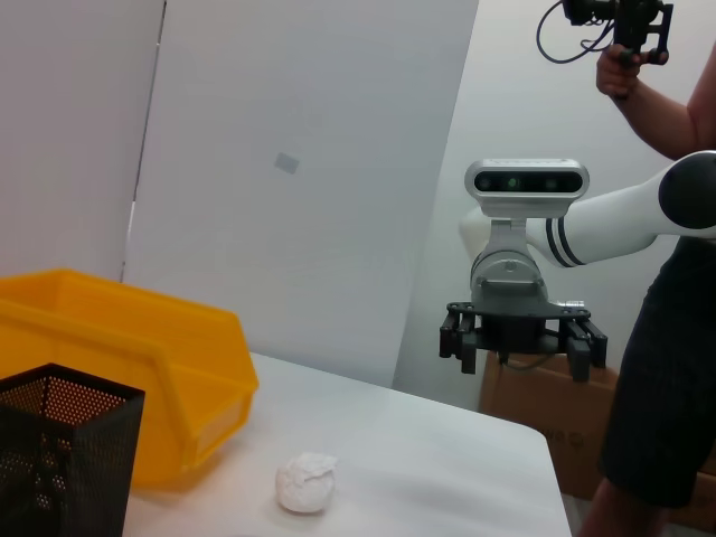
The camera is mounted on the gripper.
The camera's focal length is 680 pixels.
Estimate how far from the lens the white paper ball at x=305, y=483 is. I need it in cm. about 52.6 cm
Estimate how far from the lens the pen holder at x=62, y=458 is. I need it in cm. about 36.4 cm
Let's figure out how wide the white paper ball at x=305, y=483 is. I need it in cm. about 4.5 cm
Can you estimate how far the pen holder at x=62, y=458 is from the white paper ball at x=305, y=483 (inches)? about 8.3 in
